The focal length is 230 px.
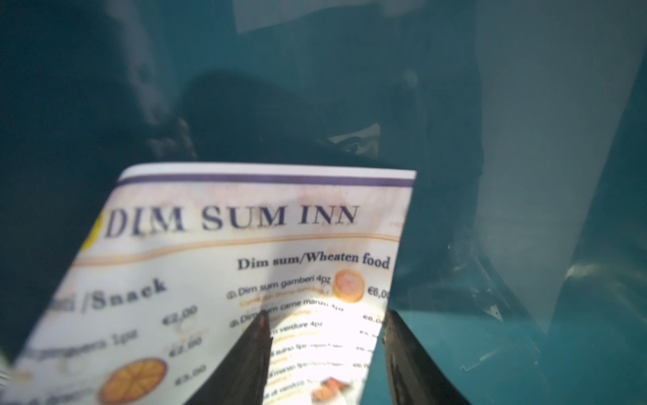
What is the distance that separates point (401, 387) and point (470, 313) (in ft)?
0.159

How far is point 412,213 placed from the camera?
3.46 inches

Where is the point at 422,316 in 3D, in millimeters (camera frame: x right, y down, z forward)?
(47, 53, 108)

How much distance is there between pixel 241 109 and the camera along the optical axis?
0.073 meters

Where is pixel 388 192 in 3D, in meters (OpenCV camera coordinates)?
(0.023, -0.001, 0.082)

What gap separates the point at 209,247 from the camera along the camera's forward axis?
0.083 meters

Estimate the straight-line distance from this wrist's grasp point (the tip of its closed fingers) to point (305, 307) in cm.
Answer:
1.1

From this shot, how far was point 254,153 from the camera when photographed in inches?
3.17

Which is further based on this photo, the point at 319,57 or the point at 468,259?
the point at 468,259

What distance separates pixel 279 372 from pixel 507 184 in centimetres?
12.1

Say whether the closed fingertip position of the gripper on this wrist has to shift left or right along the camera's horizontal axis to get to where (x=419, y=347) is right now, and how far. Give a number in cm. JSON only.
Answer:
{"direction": "right", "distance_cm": 2.9}

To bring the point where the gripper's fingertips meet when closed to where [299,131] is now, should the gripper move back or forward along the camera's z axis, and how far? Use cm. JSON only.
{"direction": "back", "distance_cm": 1.8}

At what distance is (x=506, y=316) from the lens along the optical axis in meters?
0.099

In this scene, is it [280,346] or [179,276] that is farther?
[280,346]

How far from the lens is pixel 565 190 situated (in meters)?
0.073

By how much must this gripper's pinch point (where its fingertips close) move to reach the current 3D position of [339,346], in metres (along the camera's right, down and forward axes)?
(0.006, 0.014, 0.010)

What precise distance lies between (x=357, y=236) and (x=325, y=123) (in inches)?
1.61

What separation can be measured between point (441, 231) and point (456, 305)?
38 millimetres

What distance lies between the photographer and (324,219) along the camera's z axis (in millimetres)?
85

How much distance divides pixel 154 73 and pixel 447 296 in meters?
0.135

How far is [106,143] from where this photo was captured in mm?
71

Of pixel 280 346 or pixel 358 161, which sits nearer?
pixel 358 161

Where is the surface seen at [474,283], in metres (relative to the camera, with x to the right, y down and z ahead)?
(0.064, 0.035, 0.097)

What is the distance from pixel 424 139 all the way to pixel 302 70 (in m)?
0.044

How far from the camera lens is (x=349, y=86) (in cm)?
7.0
